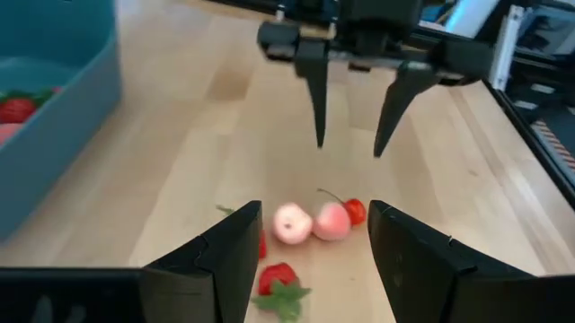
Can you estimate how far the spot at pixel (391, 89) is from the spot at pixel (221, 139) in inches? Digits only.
7.1
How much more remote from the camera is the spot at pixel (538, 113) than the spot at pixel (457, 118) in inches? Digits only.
9.1
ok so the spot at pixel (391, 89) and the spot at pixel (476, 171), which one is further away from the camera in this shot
spot at pixel (476, 171)
